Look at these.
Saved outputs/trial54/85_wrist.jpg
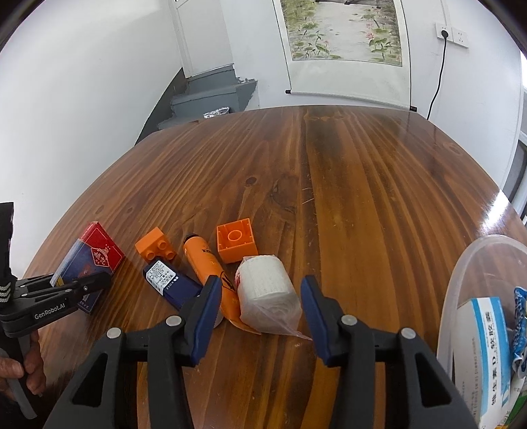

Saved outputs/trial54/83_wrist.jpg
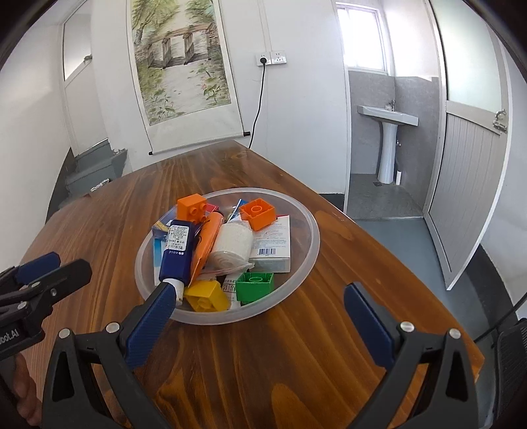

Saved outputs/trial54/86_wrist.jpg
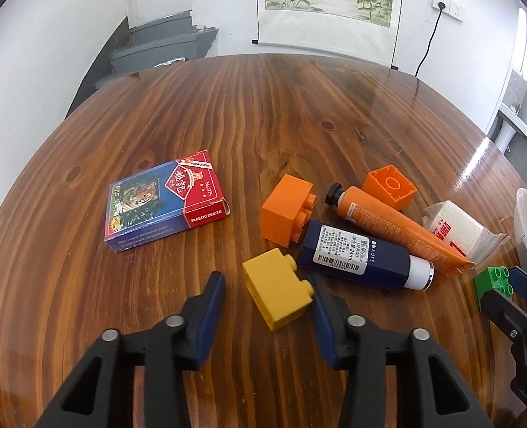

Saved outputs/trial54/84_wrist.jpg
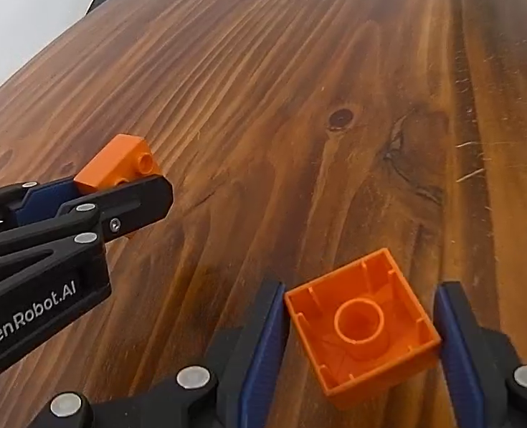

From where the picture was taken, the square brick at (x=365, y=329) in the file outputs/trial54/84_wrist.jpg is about 4.3 inches away.
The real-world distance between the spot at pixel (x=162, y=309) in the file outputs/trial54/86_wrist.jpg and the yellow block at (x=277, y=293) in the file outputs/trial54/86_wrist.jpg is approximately 2.8 inches.
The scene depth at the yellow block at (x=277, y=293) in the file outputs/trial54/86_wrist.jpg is 3.8 inches.
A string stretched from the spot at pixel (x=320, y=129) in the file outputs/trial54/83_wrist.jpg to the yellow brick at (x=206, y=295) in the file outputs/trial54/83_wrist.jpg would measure 47.6 inches.
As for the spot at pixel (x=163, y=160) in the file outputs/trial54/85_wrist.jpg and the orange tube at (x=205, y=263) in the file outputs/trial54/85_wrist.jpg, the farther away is the spot at pixel (x=163, y=160) in the file outputs/trial54/85_wrist.jpg.
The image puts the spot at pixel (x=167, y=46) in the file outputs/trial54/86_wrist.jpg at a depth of 39.6 inches.
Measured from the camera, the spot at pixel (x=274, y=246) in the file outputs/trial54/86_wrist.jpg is 5.7 inches away.
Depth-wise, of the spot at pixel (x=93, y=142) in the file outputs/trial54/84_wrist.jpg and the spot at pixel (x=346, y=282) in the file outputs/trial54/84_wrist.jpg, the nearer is the spot at pixel (x=346, y=282) in the file outputs/trial54/84_wrist.jpg.
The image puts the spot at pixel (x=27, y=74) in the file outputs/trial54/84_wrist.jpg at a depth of 20.9 inches.
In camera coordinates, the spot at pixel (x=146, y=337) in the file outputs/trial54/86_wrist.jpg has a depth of 2.5 inches.
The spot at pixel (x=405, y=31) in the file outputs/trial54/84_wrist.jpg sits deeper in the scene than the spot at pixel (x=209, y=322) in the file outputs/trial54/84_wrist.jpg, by 5.2 inches.
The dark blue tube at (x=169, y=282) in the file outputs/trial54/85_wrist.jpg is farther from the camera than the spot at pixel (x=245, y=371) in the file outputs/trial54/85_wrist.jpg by 1.6 inches.
